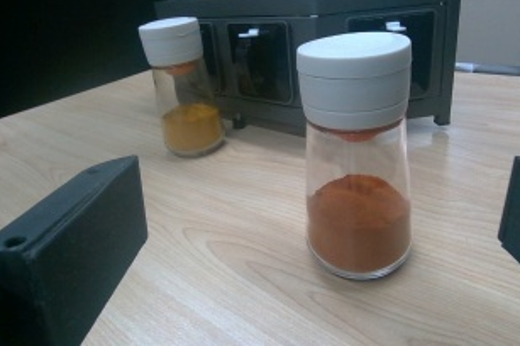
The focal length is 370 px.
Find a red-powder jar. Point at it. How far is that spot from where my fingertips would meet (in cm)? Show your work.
Where the fingertips would meet: pixel (317, 164), depth ≈ 11.2 cm
Red-powder jar: pixel (358, 156), depth ≈ 20.6 cm
Ahead = object depth - fingertip depth = 20.6 - 11.2 = 9.4 cm
Right of the fingertips ≈ 3.0 cm
Down from the fingertips ≈ 0.1 cm
Straight-line distance = sqrt(ahead^2 + right^2 + down^2) = sqrt(9.4^2 + 3.0^2 + 0.1^2) = 9.9 cm
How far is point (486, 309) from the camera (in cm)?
21.3
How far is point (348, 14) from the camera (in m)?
0.36
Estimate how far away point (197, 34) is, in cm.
39.5
